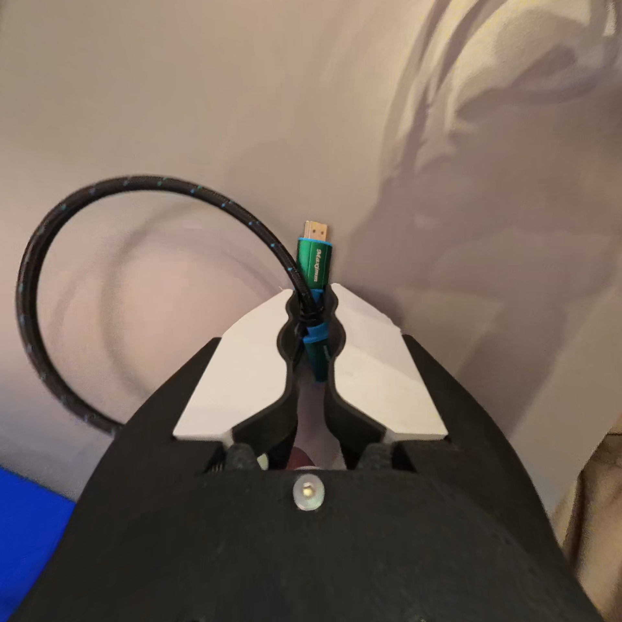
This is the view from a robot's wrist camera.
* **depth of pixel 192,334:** 6.0 inches
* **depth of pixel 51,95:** 5.3 inches
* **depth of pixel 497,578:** 1.6 inches
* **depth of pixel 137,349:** 6.0 inches
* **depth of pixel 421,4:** 5.2 inches
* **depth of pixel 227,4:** 5.1 inches
